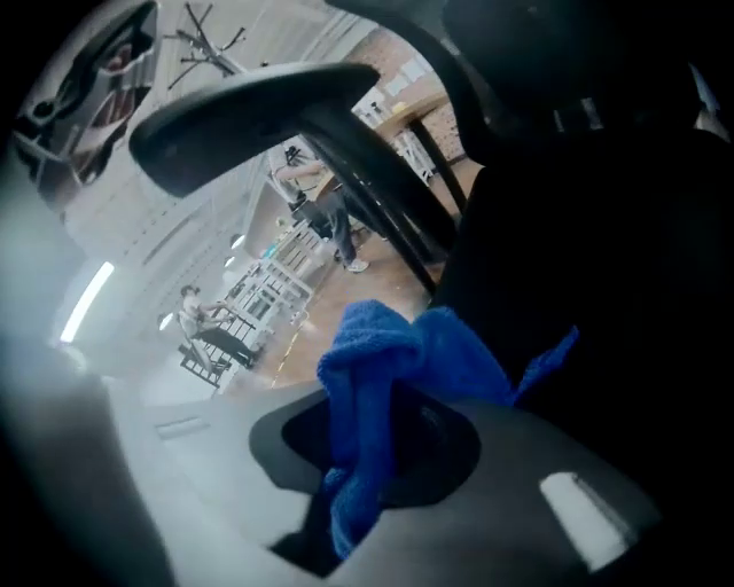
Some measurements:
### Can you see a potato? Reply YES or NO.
NO

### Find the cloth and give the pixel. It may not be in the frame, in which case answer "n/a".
(401, 355)

